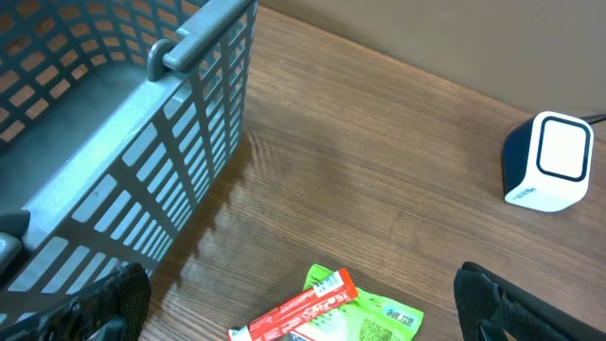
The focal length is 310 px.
In gripper-forward terms, how far away is the red-white packet from the tips?
Projected onto the approach axis, the distance from the fingertips to the red-white packet comes to 17.3 cm.
Check whether the red-white packet lies right of the TCP. Answer yes or no.
Yes
End effector frame, image vertical: up or down toward the red-white packet?
To aim directly at the red-white packet, the end effector must shift, in its own camera frame, down.
